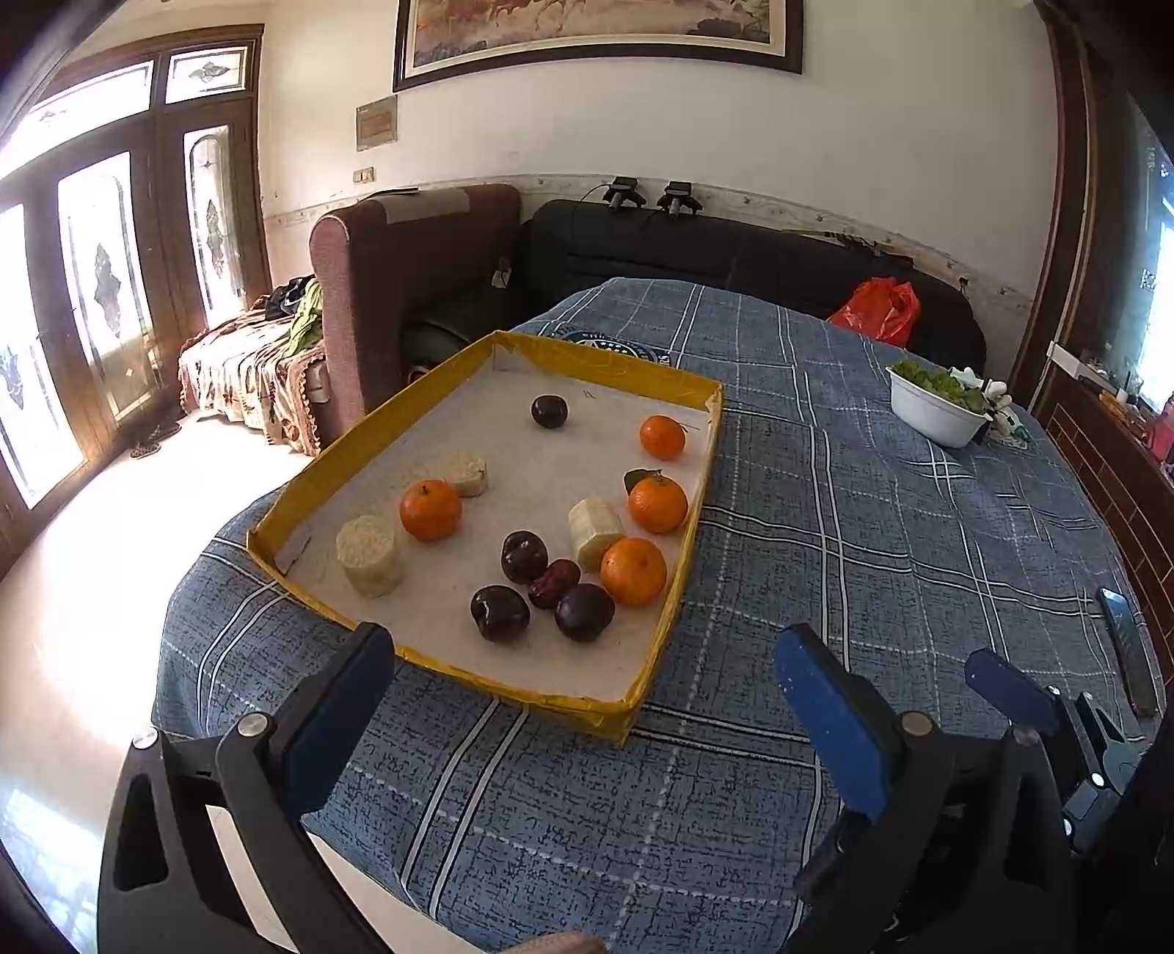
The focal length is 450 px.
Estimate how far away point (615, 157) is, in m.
1.478
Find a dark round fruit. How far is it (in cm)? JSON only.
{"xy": [499, 610], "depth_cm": 20.7}
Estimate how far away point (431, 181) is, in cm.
177.4
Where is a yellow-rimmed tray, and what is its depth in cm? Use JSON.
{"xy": [470, 405], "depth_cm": 37.8}
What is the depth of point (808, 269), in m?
1.311
